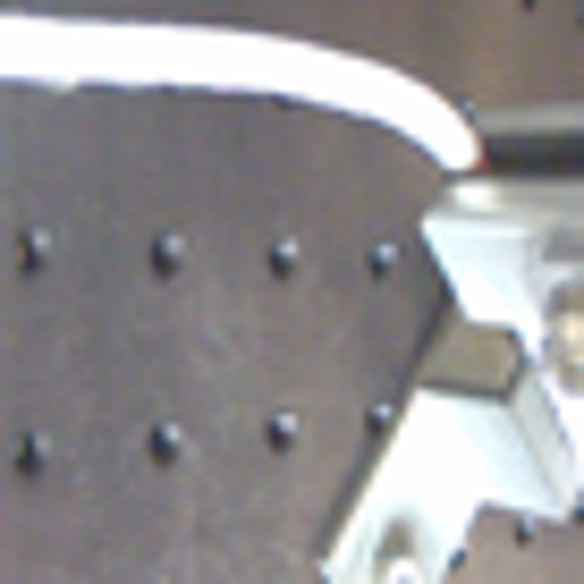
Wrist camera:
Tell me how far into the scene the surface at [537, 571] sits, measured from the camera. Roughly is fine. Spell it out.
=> Nine inches
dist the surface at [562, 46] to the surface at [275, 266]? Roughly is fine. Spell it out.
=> Four inches
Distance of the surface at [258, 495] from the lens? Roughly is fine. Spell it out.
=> Seven inches
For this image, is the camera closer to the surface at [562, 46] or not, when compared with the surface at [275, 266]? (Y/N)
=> N
